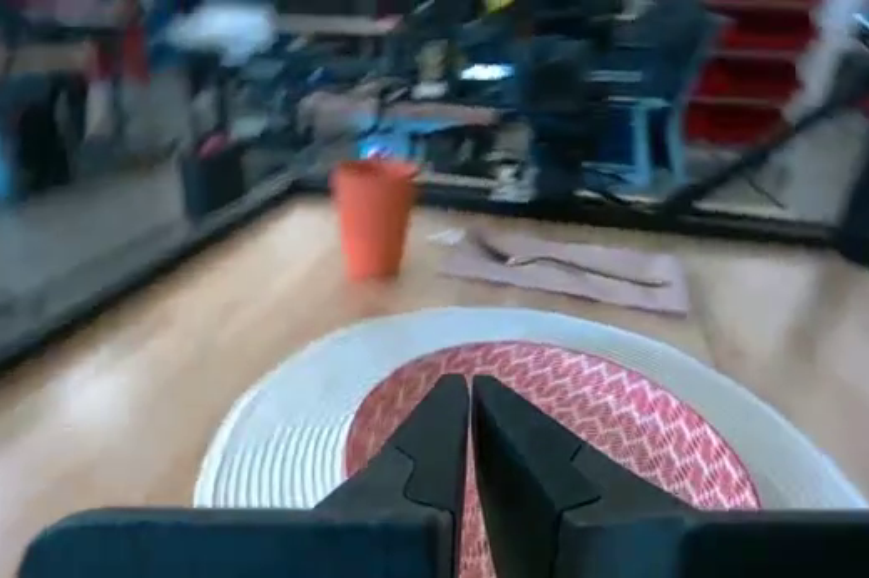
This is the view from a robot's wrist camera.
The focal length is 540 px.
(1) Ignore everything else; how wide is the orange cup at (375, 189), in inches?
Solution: Maybe 2.5 inches.
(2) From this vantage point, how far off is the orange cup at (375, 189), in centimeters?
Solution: Maybe 49.2 centimeters.
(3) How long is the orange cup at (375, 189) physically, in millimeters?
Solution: Probably 121 millimeters.
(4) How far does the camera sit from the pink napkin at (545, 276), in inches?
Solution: I'd say 21.3 inches.
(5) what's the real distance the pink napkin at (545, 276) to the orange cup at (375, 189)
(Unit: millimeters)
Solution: Around 189 millimeters.
